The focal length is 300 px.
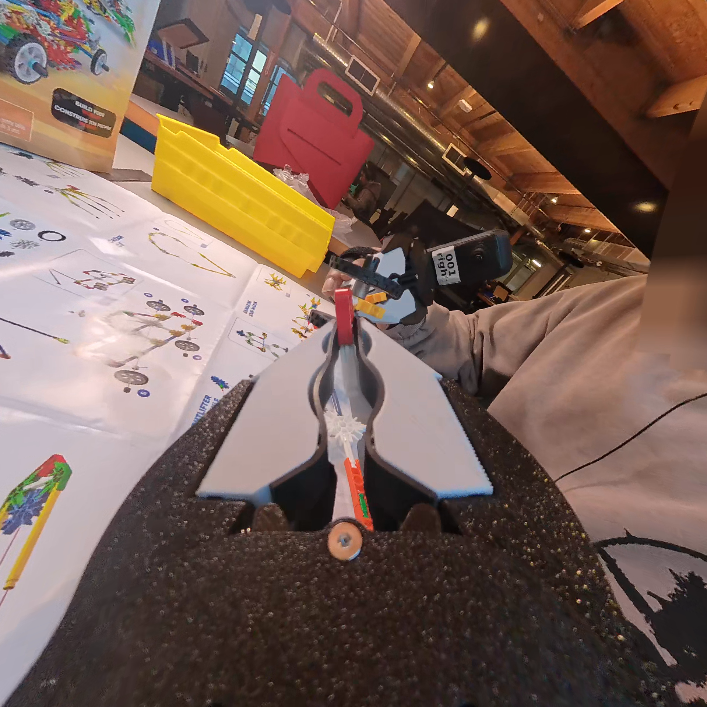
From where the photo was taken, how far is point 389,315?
0.262 m

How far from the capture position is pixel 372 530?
188mm

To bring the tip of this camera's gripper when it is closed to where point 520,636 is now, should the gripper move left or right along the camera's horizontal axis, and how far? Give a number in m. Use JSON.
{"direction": "right", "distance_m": 0.023}

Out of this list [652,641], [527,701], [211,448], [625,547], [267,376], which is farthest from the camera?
[625,547]

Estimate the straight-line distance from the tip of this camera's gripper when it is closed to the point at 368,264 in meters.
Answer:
0.114

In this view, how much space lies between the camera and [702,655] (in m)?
0.172

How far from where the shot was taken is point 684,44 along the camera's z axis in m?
2.680

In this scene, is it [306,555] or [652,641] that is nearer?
[306,555]

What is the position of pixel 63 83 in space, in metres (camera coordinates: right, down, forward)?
(-0.321, -0.298, 0.328)

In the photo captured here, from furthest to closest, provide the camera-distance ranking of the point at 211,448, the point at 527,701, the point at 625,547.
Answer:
the point at 625,547 → the point at 211,448 → the point at 527,701

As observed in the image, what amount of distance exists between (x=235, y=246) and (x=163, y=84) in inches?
136.96

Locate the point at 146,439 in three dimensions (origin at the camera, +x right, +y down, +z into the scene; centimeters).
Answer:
(-12.0, 5.0, 17.2)

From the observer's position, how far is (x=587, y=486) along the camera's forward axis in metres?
0.255

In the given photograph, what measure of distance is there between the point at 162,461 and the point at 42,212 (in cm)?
34.7

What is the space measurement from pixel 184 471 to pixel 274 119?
1139 mm

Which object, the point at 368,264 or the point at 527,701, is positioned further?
the point at 368,264

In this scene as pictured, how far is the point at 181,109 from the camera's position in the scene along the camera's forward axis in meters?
3.001

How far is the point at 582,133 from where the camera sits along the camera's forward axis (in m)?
3.452

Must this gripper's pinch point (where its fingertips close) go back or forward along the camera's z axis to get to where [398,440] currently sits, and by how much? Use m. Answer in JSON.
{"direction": "back", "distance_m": 0.077}

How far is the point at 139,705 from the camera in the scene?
0.119ft

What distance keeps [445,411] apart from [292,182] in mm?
701

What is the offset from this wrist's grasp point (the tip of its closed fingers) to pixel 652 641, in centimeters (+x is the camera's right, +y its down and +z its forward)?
(18.9, 19.6, 3.4)

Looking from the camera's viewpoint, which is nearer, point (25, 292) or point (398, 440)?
point (398, 440)

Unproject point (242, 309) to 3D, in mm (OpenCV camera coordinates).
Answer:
(-129, -51, 345)

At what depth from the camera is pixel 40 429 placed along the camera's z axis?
0.146 metres

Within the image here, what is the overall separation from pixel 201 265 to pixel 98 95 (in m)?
0.231

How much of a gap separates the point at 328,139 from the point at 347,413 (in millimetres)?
972
